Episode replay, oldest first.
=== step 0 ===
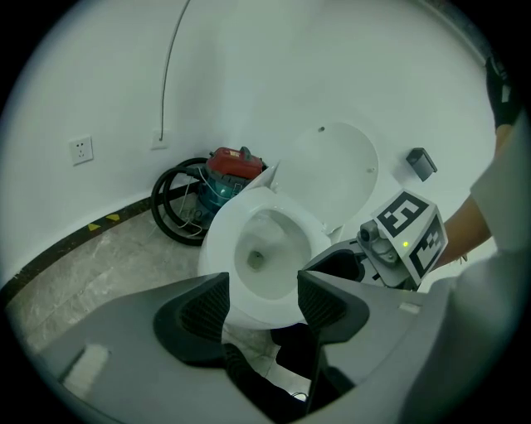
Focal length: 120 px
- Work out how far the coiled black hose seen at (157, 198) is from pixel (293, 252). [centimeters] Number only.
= 69.9
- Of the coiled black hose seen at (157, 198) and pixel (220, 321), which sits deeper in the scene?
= coiled black hose seen at (157, 198)
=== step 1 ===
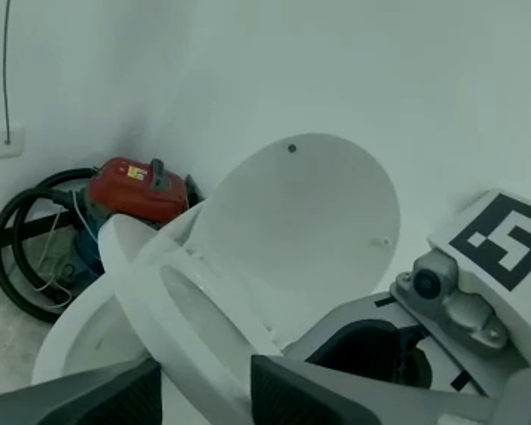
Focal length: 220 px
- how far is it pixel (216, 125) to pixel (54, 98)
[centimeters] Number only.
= 54.4
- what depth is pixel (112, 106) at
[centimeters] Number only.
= 59.8
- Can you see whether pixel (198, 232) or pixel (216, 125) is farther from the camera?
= pixel (216, 125)
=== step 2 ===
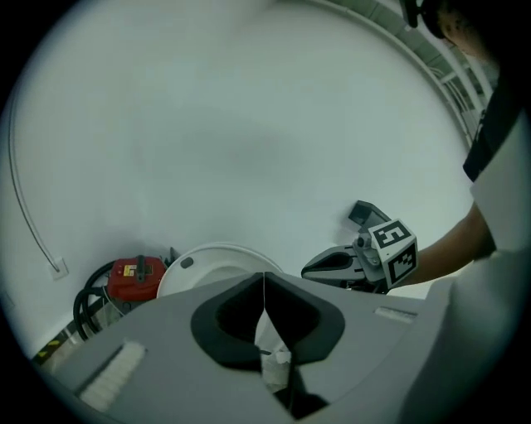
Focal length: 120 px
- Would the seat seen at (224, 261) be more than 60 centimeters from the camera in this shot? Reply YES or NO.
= NO
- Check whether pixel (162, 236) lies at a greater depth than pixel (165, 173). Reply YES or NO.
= YES
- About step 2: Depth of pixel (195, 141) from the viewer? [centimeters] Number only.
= 52.4
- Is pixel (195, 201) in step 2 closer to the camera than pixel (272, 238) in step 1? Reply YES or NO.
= NO
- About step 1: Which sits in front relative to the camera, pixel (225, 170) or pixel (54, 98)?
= pixel (54, 98)
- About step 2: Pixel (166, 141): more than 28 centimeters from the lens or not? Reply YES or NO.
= YES
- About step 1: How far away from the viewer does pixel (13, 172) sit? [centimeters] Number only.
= 39.2
